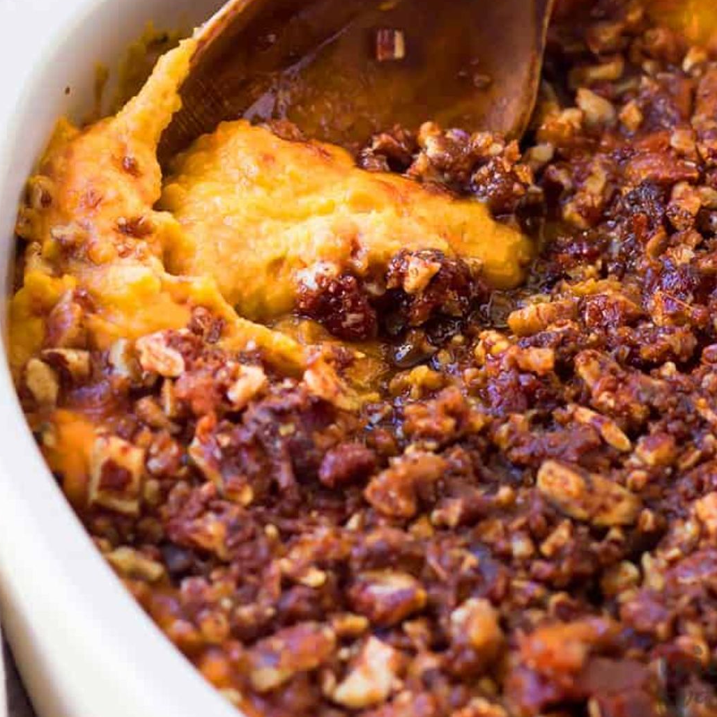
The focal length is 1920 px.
the candied pecan seen at (587, 495) width across (mm): 8
the candied pecan seen at (587, 495) distance to camera (mm): 324
approx. length of the candied pecan seen at (587, 495) (mm): 18
